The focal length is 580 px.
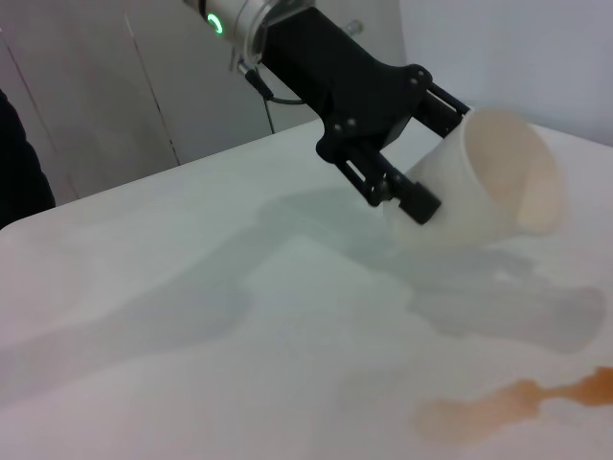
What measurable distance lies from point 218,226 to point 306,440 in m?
0.31

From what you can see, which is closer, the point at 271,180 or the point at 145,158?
the point at 271,180

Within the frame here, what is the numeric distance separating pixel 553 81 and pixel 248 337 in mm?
437

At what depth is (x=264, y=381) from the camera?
0.39m

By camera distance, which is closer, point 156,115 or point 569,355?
point 569,355

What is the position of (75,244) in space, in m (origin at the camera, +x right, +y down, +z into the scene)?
(-0.256, 0.014, 0.630)

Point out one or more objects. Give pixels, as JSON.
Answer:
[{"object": "cup", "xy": [488, 183]}]

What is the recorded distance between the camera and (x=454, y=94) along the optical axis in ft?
2.59

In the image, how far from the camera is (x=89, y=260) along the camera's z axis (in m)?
0.59

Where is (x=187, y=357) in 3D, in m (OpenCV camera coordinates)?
(-0.092, 0.092, 0.425)

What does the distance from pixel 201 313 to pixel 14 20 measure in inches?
71.70

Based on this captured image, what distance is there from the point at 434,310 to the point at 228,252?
0.712 feet

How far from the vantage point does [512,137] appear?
35.7 cm

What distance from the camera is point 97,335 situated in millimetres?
471

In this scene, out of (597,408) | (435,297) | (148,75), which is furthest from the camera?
(148,75)

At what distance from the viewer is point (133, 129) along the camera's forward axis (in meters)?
2.18

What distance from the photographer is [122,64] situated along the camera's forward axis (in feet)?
6.76

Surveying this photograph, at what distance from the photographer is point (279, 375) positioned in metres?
0.39
